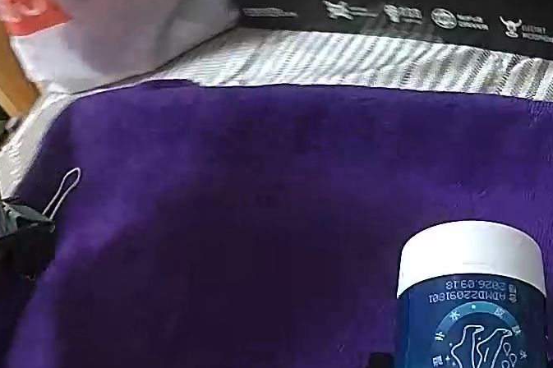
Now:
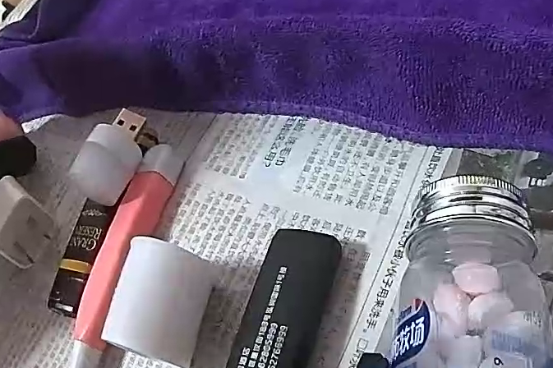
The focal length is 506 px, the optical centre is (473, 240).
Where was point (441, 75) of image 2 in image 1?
out of view
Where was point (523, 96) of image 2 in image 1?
out of view
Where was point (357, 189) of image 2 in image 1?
out of view
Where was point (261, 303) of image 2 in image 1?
out of view
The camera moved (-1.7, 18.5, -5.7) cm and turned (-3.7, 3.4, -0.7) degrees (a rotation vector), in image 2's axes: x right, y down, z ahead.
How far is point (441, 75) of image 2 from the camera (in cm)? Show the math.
Same point in image 1: out of view, so can't triangulate
Depth by eye ≈ 14.1 cm
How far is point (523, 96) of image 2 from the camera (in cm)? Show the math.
Same point in image 1: out of view, so can't triangulate
Depth by eye ≈ 14.1 cm
